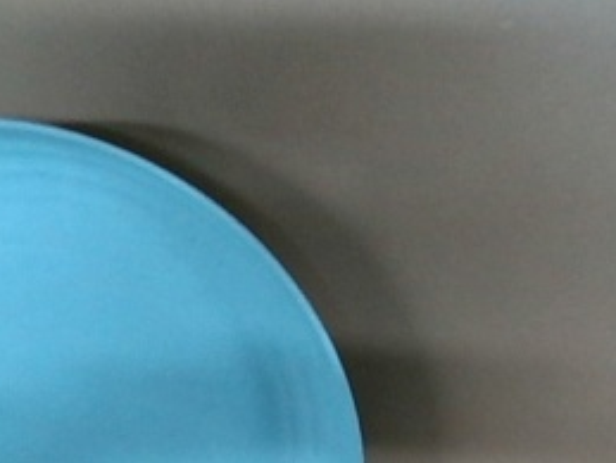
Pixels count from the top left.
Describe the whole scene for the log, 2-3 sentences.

Part of a round, light blue plate fills the lower left of the frame, cut off by the left and bottom edges. It casts a dark shadow to its right on a plain grey-brown surface. The rest of the surface looks empty, and the image is a bit soft.

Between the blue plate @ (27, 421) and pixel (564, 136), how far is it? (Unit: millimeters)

182 mm

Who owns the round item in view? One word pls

Unknown

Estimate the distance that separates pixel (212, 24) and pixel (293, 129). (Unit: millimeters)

34 mm

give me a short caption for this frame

Blue plate on a grey-brown surface

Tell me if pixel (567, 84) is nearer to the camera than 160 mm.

no

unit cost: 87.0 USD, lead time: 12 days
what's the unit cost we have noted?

The unit cost is 87.0 USD.

